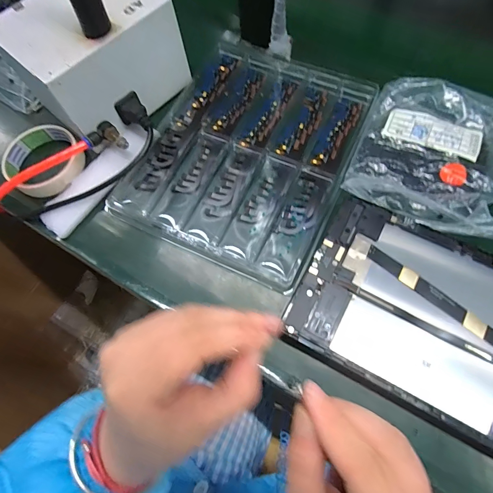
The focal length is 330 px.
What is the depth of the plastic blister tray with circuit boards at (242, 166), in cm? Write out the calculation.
Edge pixels: (297, 61), (210, 259)
Real span ≈ 24.8 cm
Apparent span = √((297 - 210)² + (259 - 61)²) = 216 px
Depth = focal length · real span / apparent span = 330 · 24.8 / 216 = 37.9 cm
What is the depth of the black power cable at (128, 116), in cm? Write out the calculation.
Edge pixels: (136, 94), (26, 221)
Real span ≈ 18.2 cm
Apparent span = √((136 - 26)² + (221 - 94)²) = 168 px
Depth = focal length · real span / apparent span = 330 · 18.2 / 168 = 35.8 cm
